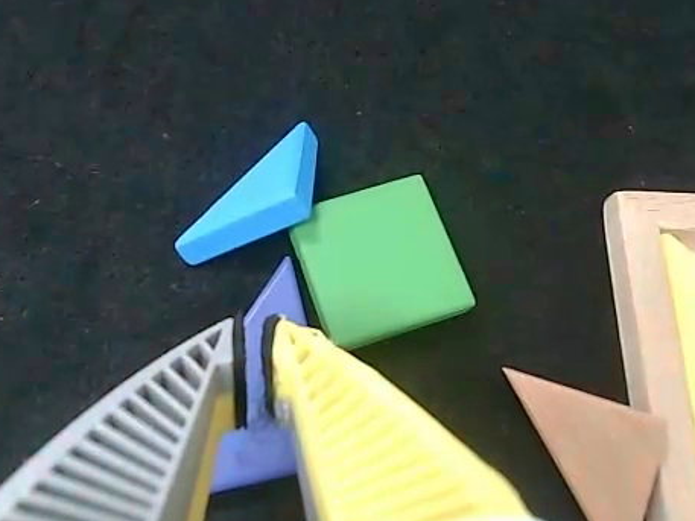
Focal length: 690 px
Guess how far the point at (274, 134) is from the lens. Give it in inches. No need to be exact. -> 7 in
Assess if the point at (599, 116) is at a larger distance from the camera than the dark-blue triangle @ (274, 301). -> Yes
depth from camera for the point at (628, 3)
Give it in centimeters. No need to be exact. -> 21 cm
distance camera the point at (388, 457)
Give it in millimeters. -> 96 mm
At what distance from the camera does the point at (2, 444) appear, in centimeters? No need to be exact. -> 15 cm
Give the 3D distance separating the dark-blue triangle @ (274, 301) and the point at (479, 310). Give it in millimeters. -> 51 mm
